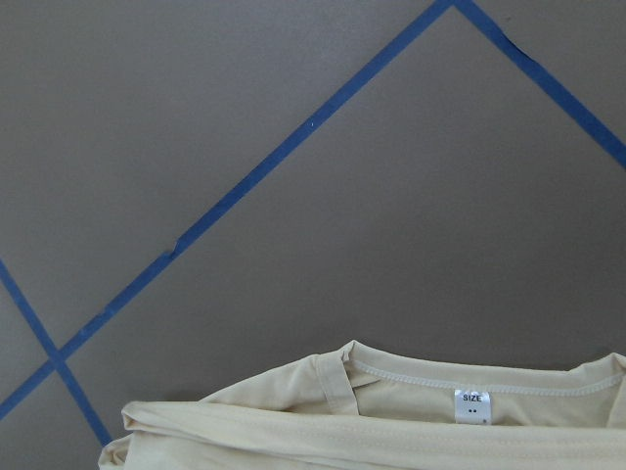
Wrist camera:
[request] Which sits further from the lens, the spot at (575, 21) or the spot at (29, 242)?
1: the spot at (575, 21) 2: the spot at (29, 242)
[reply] 2
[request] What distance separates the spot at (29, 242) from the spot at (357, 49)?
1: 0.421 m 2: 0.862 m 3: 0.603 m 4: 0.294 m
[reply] 4
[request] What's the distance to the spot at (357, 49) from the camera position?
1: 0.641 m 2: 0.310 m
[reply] 2
